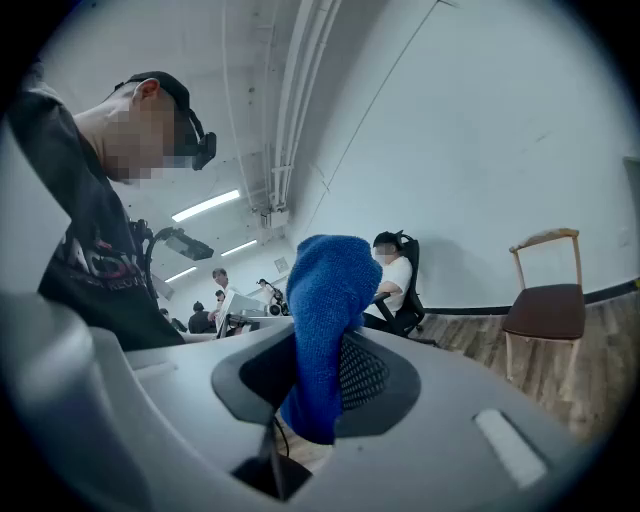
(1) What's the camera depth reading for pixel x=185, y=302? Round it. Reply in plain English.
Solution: It's roughly 4.0m from the lens.
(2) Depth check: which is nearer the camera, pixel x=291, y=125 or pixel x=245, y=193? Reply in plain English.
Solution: Looks like pixel x=291, y=125.
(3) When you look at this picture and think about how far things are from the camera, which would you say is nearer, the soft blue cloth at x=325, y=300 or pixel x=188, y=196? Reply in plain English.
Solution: That's the soft blue cloth at x=325, y=300.
